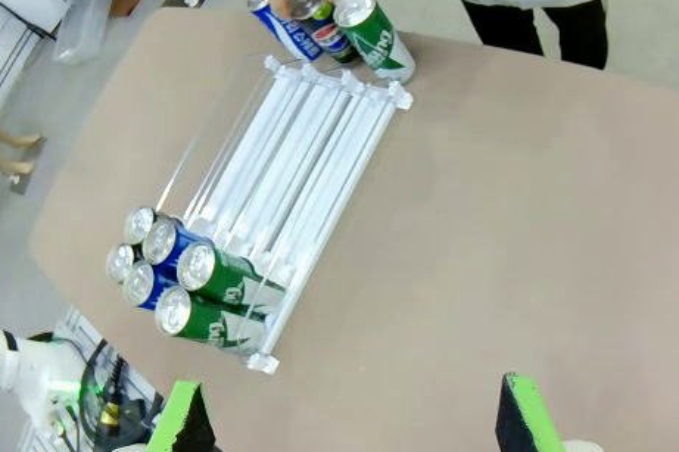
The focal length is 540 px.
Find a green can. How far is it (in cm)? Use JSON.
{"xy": [360, 16], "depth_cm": 56.7}
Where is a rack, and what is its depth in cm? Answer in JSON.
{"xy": [271, 196], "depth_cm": 69.7}
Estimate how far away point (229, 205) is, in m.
0.727
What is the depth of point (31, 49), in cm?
361.6
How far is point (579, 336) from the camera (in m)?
0.482
